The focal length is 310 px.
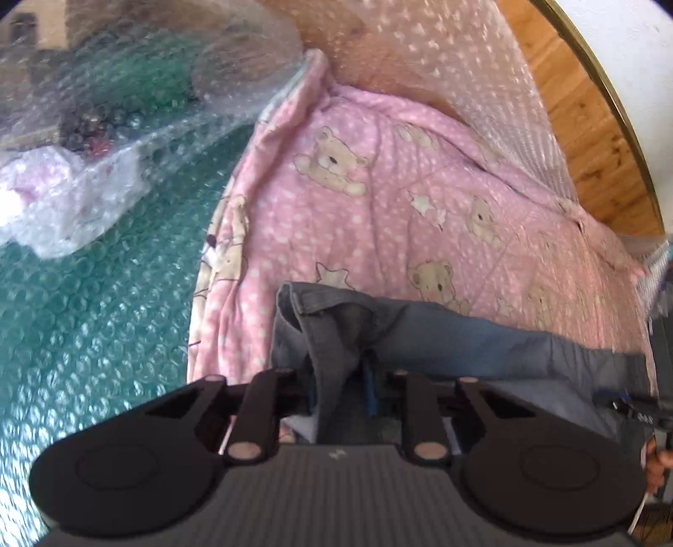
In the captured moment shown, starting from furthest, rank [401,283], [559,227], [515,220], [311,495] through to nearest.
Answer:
[559,227] > [515,220] > [401,283] > [311,495]

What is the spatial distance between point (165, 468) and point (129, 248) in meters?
0.151

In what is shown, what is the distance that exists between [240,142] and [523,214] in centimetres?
36.4

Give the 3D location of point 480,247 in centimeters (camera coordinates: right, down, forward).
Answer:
(14.5, -4.2, 30.6)

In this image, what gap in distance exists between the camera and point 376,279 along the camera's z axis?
0.733 ft

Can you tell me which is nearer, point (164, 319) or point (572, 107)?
point (164, 319)

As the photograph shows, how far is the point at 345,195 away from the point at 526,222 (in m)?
0.292

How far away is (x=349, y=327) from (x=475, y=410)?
8.2 centimetres

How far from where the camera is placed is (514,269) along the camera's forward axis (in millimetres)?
329

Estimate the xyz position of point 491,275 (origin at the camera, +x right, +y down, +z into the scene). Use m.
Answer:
(0.154, -0.012, 0.300)

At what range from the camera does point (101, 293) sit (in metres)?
0.135

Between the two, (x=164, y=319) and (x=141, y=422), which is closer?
(x=141, y=422)

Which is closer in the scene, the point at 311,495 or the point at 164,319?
the point at 311,495

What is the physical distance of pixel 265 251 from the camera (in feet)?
0.612

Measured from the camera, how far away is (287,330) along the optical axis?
5.67 inches

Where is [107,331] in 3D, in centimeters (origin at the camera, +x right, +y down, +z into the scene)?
(-12.7, 2.4, 13.0)

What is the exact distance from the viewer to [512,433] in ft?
0.196

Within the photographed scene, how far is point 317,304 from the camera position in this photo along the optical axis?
0.453 feet

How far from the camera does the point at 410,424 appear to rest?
0.227 ft

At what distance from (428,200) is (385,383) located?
8.91 inches

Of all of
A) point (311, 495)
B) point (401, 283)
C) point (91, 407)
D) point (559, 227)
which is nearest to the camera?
point (311, 495)

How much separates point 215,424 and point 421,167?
0.956 ft

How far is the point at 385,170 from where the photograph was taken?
26.8 centimetres
